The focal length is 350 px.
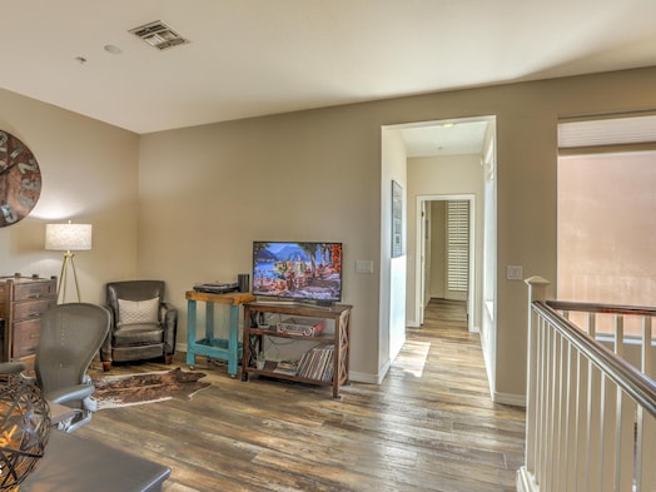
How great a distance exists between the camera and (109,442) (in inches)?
92.1

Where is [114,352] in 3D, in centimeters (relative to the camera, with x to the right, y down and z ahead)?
(-222, 111, 364)

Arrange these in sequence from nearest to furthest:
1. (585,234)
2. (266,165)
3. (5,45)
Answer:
(5,45), (585,234), (266,165)

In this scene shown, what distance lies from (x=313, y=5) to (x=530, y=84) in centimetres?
206

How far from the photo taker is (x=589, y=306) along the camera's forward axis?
1949 mm

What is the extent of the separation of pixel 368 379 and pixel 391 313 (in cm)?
75

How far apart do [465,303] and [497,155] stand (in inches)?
208

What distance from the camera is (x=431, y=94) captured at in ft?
10.9

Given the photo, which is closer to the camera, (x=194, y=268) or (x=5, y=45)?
(x=5, y=45)

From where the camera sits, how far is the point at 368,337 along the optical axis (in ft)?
11.5

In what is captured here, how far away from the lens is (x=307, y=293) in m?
3.59

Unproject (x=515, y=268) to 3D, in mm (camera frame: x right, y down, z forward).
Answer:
(1616, 197, 3109)

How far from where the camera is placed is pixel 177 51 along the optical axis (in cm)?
261

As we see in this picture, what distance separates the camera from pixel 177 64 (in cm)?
279

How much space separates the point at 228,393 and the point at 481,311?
3875 millimetres

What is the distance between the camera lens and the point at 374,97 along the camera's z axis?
340 cm

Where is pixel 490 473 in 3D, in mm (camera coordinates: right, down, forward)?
(962, 1356, 2133)

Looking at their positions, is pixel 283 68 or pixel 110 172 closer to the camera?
pixel 283 68

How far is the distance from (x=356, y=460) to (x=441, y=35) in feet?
9.23

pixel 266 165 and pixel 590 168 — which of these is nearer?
pixel 590 168

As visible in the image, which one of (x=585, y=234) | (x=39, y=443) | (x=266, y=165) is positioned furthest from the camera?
(x=266, y=165)

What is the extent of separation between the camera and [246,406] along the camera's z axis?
9.63 feet

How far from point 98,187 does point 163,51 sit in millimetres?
2285
